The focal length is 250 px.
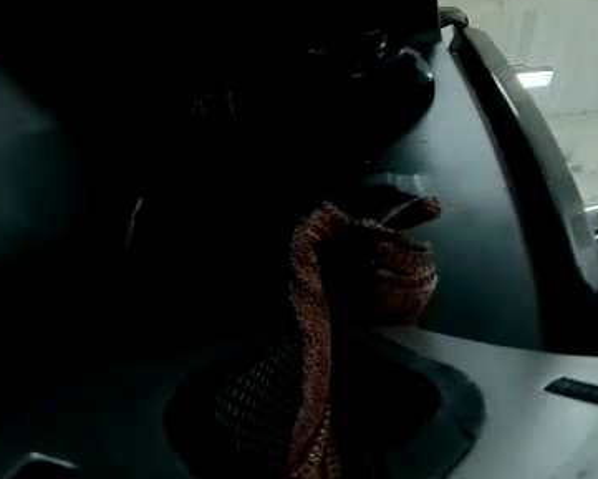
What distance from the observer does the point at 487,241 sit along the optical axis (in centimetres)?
11.8

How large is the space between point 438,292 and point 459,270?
1.7 centimetres

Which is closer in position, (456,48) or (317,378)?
(317,378)

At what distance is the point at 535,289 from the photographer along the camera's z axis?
105 mm

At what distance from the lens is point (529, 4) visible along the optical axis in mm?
894

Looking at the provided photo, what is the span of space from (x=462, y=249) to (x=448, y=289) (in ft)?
0.077

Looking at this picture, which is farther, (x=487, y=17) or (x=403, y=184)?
(x=487, y=17)

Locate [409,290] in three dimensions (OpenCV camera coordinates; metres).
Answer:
(0.051, 0.025, 0.112)

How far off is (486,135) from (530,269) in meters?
0.090

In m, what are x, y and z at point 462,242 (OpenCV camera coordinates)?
(0.089, 0.005, 0.122)

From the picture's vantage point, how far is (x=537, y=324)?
0.100 metres

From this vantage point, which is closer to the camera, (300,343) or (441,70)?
(300,343)

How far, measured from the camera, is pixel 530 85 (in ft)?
4.400

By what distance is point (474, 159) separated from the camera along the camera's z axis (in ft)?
0.422

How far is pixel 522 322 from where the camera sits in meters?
0.103

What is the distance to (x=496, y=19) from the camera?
1129mm

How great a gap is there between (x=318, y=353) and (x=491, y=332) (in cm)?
8.6

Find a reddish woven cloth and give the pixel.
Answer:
(363, 259)
